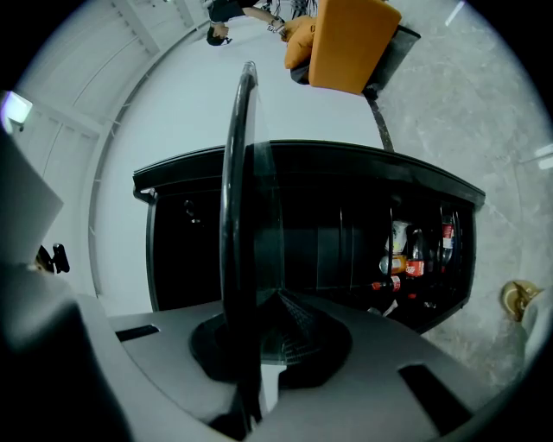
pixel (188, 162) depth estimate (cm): 17.2
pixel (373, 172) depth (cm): 16.9
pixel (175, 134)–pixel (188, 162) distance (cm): 85.9
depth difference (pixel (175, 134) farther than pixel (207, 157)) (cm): 46.8
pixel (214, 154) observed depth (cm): 16.5
